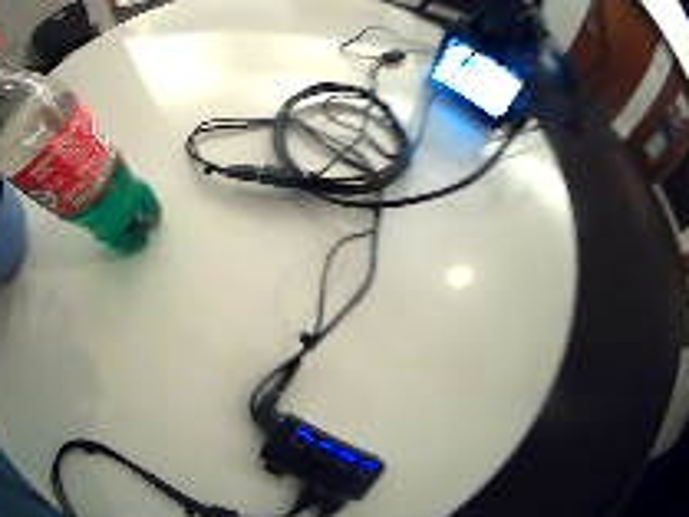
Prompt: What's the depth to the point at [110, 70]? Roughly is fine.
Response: 0.25 m

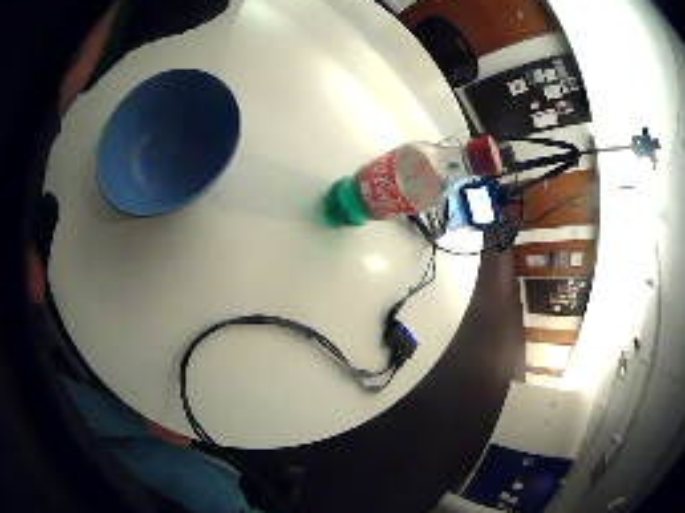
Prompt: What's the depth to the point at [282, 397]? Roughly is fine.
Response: 0.24 m

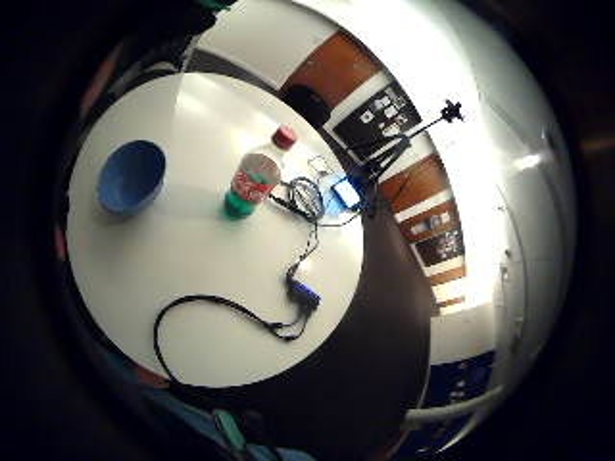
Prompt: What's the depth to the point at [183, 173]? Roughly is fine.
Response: 0.25 m

